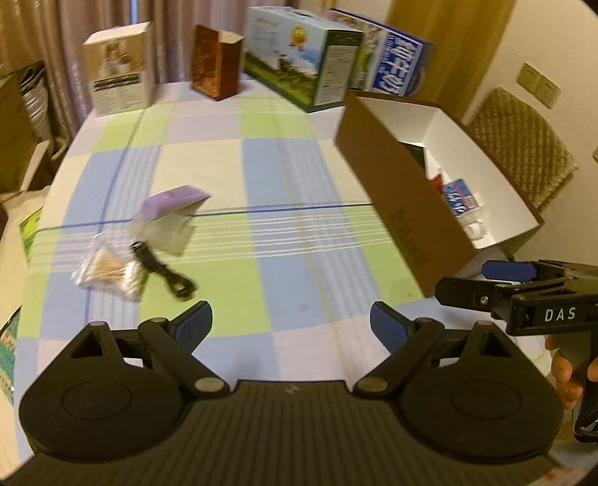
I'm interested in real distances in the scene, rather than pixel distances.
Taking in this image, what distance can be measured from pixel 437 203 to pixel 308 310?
0.640 feet

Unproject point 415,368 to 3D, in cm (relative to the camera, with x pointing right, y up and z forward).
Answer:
(3.4, -3.7, 6.7)

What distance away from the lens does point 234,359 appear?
262 millimetres

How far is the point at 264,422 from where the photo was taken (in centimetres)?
4.8

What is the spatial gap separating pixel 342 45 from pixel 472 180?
1.233 ft

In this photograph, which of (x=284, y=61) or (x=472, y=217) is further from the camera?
(x=284, y=61)

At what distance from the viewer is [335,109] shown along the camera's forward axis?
1.973 ft

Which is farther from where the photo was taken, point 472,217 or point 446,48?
point 446,48

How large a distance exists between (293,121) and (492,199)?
16.68 inches

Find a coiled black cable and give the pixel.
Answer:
[165, 271]

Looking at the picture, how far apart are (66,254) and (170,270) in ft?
0.554

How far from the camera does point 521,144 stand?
631 millimetres

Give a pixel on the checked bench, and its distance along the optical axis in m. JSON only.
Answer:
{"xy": [299, 180], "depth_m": 0.435}

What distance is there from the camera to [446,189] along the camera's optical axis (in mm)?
446

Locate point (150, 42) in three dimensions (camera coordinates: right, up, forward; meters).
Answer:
(-0.302, 0.417, 0.428)

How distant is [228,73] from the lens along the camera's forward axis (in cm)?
50.8

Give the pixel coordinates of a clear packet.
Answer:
(172,232)

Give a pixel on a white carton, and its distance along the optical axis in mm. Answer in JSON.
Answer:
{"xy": [120, 82], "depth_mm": 423}

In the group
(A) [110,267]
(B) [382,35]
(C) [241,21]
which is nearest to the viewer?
(A) [110,267]

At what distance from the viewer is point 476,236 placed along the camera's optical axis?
1.339 feet

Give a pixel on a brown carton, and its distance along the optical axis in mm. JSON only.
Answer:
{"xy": [217, 62], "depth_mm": 469}

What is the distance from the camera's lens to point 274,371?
26.0 cm

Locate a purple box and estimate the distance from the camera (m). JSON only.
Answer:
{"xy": [174, 200], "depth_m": 0.316}
